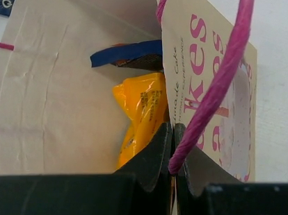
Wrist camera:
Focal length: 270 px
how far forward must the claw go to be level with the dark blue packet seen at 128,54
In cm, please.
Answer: About 11.8 centimeters
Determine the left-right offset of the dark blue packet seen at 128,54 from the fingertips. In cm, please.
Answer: 4.4 centimeters to the left
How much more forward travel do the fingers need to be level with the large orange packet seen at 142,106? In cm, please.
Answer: About 8.3 centimeters
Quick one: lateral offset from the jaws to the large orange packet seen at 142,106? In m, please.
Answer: 0.031 meters to the left
